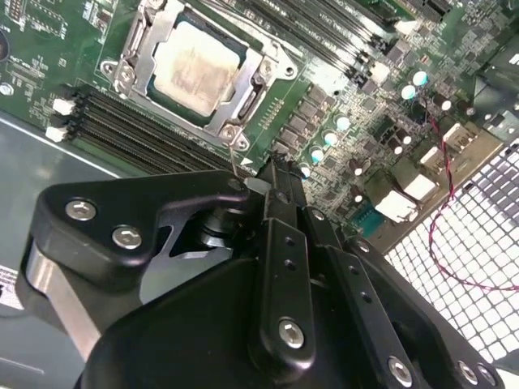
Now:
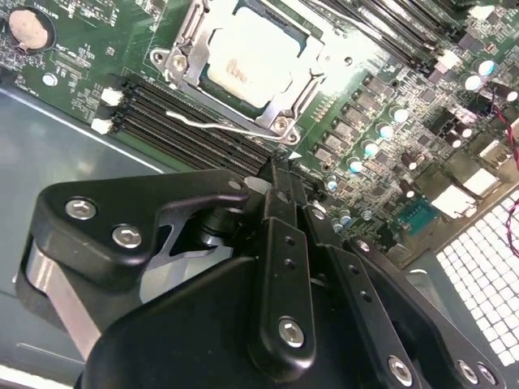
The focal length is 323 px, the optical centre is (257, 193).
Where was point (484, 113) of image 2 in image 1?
[419, 122]
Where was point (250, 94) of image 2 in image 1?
[196, 103]
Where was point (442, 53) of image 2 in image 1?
[374, 65]
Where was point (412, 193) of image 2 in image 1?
[360, 197]
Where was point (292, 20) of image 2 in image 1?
[231, 34]
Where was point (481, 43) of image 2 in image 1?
[415, 54]
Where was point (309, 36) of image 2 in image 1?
[248, 48]
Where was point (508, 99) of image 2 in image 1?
[443, 108]
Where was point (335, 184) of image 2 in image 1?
hidden
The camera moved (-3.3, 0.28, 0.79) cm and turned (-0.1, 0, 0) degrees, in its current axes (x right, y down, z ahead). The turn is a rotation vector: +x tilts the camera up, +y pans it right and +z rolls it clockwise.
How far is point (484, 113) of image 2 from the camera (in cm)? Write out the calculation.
Match in image 1: (419, 122)
Lens distortion: small
Without the rotation = (419, 122) rotated by (0.1, 0, 0) degrees = (419, 121)
Disparity in x = 419 − 484 = -65 px
Pixels from centre = 419 − 257 = 162 px
Depth = (focal length × move right − pixels from centre × move ahead) / disparity = (323 × (-3.3) − 162 × 0.79) / (-65) = (-1065.9 − 127.98) / (-65) = -1193.88 / (-65) = 18.4 cm
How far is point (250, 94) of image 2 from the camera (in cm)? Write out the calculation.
Match in image 1: (196, 103)
Lens distortion: small
Without the rotation = (196, 103) rotated by (0.1, 0, 0) degrees = (196, 102)
Disparity in x = 196 − 250 = -54 px
Pixels from centre = 196 − 257 = -61 px
Depth = (focal length × move right − pixels from centre × move ahead) / disparity = (323 × (-3.3) − (-61) × 0.79) / (-54) = (-1065.9 − (-48.19)) / (-54) = -1017.71 / (-54) = 18.8 cm
